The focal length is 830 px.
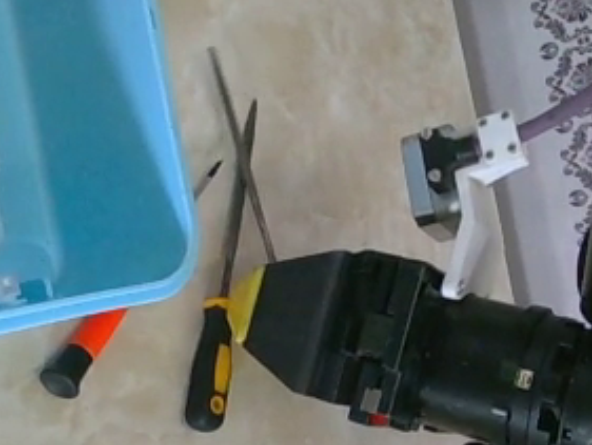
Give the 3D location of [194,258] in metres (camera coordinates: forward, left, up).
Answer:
(0.285, 0.035, -0.013)

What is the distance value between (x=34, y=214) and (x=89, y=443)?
9.2 cm

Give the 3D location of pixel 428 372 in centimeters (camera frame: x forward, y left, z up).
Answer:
(31.9, -5.2, -5.8)

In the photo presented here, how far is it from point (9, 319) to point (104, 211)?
91mm

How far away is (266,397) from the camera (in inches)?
15.95

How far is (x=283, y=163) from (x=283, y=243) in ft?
0.144

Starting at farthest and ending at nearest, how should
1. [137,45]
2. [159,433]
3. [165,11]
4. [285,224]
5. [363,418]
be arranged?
[285,224] > [165,11] > [159,433] > [363,418] > [137,45]

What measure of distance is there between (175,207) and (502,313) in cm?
13.2

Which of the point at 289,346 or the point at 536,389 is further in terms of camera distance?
the point at 289,346

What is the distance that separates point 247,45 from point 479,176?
0.532 ft

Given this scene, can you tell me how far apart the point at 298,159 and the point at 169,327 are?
0.137 m

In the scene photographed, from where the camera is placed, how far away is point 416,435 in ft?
1.653

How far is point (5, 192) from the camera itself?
31.3cm

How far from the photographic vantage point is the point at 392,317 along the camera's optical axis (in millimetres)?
311

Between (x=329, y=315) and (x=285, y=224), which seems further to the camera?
(x=285, y=224)

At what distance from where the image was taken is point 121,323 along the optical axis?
34.6 centimetres

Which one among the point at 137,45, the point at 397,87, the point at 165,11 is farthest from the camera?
the point at 397,87

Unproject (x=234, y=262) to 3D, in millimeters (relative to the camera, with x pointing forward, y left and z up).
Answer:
(407, 30, -20)

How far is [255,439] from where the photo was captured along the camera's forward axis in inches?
15.52

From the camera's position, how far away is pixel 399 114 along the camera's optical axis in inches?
21.86

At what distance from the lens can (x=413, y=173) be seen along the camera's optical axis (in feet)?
1.129

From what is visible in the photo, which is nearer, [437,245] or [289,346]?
[289,346]

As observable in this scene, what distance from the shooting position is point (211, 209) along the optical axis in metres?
0.400
